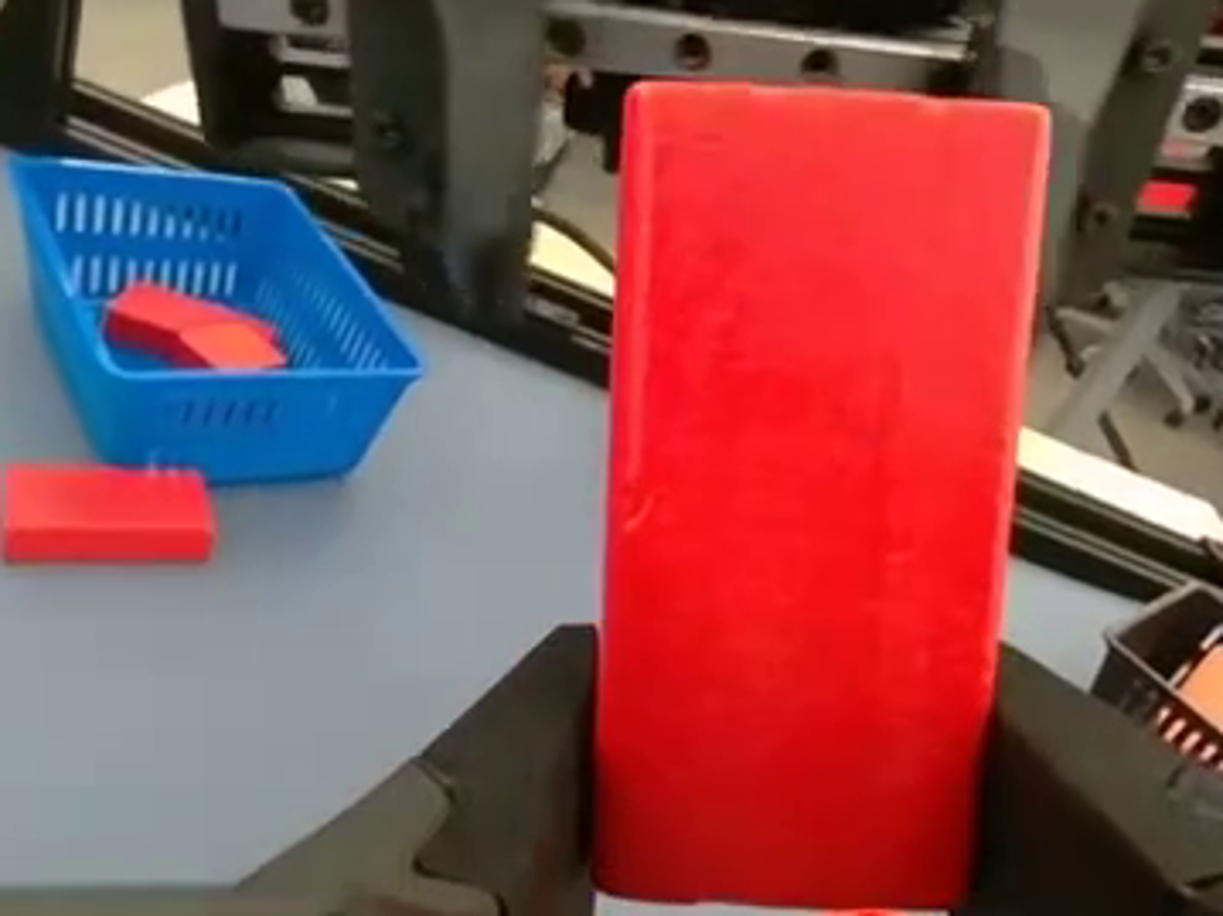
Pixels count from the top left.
[request] Which way does the red block at column 832, row 209 travel if it's shoved outward, away from the photo's middle, left or right?
[reply] right
[request] Would turning the camera to the right make the red block at column 832, row 209 drift toward the edge of the frame?
[reply] no
